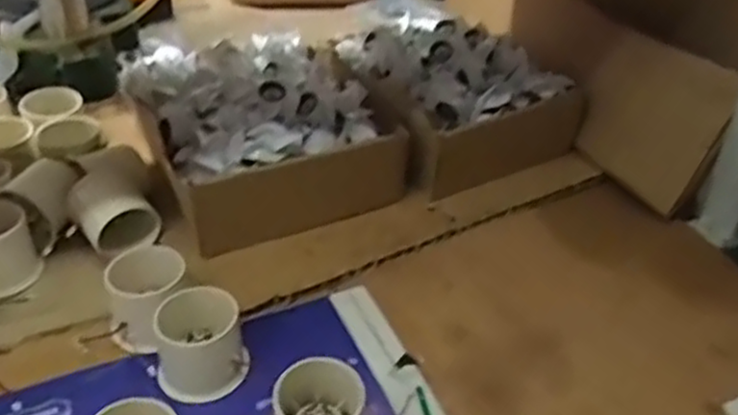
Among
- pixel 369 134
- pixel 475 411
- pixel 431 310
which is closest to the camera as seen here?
pixel 475 411

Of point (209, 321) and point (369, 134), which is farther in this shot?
point (369, 134)

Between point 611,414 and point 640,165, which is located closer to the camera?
point 611,414

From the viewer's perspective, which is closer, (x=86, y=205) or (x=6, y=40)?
(x=86, y=205)

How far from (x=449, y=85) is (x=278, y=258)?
0.716ft

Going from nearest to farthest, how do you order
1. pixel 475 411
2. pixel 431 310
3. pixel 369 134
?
pixel 475 411, pixel 431 310, pixel 369 134

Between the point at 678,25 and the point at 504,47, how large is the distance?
23.0 cm

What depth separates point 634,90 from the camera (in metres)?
0.687

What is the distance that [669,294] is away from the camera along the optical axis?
56.7cm

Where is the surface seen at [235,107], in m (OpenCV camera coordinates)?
(-0.108, -0.081, 0.605)

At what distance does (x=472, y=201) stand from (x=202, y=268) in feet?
0.763

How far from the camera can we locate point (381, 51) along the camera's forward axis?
682 mm

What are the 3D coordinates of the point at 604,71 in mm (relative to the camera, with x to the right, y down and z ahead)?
(229, -132, 701)

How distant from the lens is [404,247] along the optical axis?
1.959 feet

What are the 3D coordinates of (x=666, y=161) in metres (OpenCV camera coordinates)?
(0.291, -0.045, 0.707)

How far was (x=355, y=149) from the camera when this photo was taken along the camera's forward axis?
1.987 ft

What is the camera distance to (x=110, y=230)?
0.581m

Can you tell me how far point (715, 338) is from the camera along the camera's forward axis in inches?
21.69

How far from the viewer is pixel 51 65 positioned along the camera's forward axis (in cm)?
73.5

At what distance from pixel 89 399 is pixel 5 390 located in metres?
0.055

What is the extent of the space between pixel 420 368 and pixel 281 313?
0.113m

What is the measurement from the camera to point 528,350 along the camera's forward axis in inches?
20.11

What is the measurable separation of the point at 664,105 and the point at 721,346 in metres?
0.234
